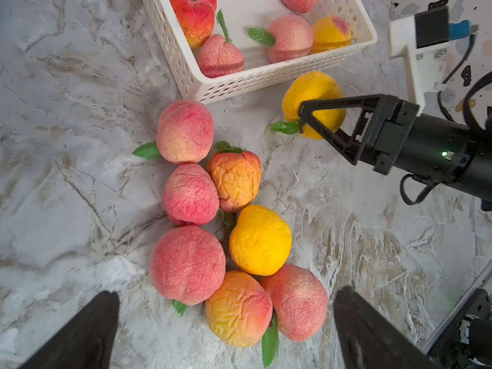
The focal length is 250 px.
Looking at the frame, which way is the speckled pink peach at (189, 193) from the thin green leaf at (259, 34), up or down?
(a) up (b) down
(b) down
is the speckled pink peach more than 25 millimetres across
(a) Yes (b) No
(a) Yes
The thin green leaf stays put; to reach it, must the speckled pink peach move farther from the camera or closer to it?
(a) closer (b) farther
(b) farther
